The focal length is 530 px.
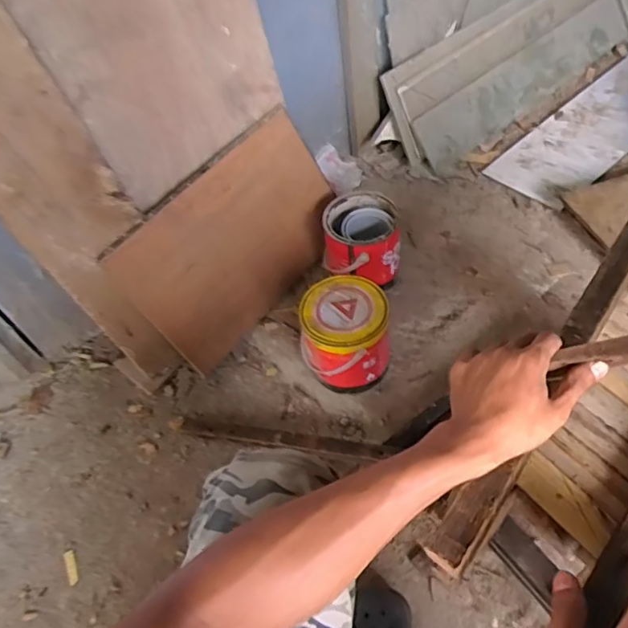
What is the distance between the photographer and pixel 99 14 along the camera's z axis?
0.82m

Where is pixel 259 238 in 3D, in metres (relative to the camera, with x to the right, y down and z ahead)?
(-0.105, -0.148, 1.061)

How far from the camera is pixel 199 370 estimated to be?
1.07 metres

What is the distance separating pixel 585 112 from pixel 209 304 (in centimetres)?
111.1

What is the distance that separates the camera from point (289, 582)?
0.36 m

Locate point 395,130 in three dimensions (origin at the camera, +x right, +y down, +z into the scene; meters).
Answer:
(0.197, -0.438, 1.279)

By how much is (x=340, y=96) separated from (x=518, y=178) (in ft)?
1.54

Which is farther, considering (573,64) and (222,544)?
(573,64)

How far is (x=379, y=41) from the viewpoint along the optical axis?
1.21 m

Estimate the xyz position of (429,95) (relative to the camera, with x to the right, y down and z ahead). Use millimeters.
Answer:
(276, -517, 1267)

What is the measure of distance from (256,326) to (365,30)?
0.69 meters

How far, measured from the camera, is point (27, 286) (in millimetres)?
958

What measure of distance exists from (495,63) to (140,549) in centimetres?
136.7

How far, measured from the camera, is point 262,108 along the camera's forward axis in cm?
105.9

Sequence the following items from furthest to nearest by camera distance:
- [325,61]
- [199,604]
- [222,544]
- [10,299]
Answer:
[325,61] → [10,299] → [222,544] → [199,604]

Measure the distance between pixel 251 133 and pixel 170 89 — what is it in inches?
6.77

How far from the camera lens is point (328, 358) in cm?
86.7

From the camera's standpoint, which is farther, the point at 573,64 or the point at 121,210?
the point at 573,64

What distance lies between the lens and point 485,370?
1.438ft

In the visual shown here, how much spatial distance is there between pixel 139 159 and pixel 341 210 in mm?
384

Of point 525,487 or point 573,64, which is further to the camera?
point 573,64

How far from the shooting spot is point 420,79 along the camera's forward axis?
49.43 inches

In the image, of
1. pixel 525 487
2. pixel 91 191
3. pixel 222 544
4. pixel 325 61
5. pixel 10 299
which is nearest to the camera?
pixel 222 544
